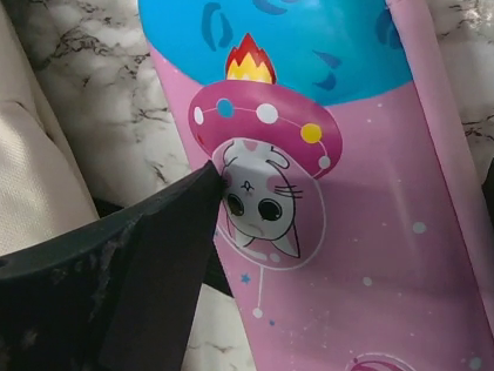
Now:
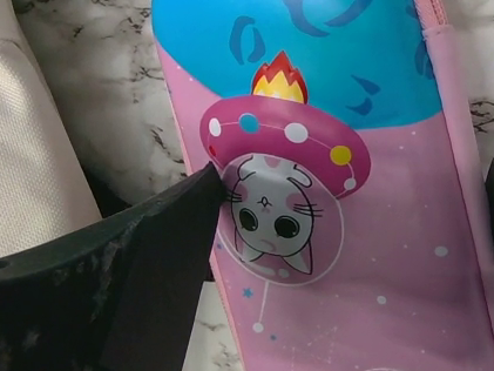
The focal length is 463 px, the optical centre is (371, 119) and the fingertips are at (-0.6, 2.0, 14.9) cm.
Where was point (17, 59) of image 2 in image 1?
[17, 116]
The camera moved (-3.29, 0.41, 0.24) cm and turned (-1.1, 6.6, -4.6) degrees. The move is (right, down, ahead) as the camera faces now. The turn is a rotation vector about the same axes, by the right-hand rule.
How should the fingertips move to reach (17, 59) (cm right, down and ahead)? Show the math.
In image 1: (17, 116)
Lens distortion: small
Without the rotation = (17, 116) rotated by (1.1, -6.6, 4.6) degrees = (-75, 73)
Shift in x = -75 - 17 = -92 px
Pixels from centre = -75 - 371 = -446 px
Depth = (focal length · move right - pixels from centre · move ahead) / shift = (463 · (-3.29) - (-446) · 0.24) / (-92) = (-1523.27 - (-107.04)) / (-92) = -1416.23 / (-92) = 15.4 cm
Right of the camera ≈ -12.0 cm
Down from the camera ≈ -2.0 cm
Offset = (right, down, depth) - fingertips = (-12.0, -2.0, 15.4) - (-0.6, 2.0, 14.9) = (-11.4, -4.0, 0.5) cm
Between the fingers? no
